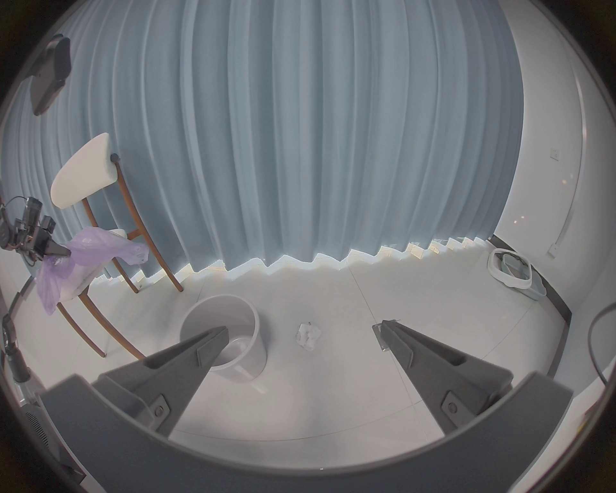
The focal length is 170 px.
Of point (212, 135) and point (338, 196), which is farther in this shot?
point (338, 196)

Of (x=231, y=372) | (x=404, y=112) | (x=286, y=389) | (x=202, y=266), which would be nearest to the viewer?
(x=231, y=372)

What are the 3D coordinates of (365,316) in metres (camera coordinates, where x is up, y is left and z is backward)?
(-0.285, -0.241, -0.637)

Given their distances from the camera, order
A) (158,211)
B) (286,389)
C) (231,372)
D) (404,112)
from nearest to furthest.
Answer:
(231,372)
(286,389)
(404,112)
(158,211)

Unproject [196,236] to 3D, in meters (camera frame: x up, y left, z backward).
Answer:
(0.056, 0.551, -0.738)

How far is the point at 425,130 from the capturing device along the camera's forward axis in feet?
1.817

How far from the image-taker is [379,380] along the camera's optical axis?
426mm

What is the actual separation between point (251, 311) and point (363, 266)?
2.165 feet

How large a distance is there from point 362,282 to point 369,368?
0.407 metres

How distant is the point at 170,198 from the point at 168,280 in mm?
514

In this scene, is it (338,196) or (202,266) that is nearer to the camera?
(338,196)

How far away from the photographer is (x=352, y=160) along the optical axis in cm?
59.8

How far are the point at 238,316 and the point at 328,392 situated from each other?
14.66 inches

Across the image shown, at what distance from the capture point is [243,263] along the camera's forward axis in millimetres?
875

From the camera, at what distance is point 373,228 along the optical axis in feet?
2.747

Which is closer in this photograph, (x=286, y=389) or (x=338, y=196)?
(x=286, y=389)

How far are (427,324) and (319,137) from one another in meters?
0.884

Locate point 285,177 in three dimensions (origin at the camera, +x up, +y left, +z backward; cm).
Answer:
(29.5, 9.4, -67.7)

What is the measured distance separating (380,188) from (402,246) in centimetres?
40.0

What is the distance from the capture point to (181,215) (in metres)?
0.641

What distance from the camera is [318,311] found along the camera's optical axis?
668 millimetres

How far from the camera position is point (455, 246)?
3.340 ft

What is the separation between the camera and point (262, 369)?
463 mm
